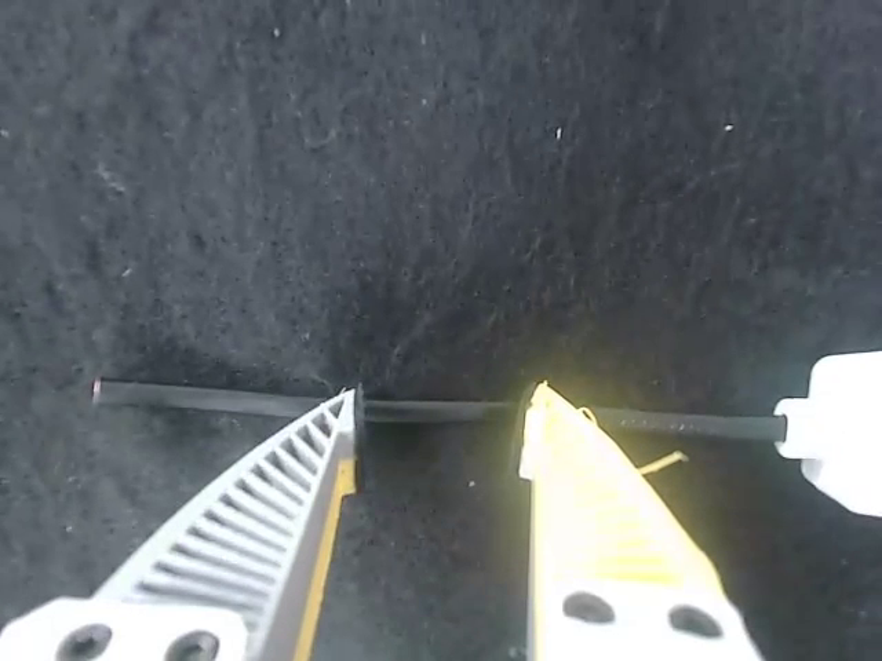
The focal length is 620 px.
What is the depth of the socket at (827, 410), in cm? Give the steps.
Actual span ≈ 2.7 cm
Endpoints: (827, 355), (827, 496)
Span in pixels = 496 - 355 = 141 px
Depth = focal length * actual span / span in pixels = 620 * 2.7 / 141 = 11.9 cm
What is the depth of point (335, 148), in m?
0.116
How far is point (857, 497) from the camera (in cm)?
10.9
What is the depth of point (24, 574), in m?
0.124
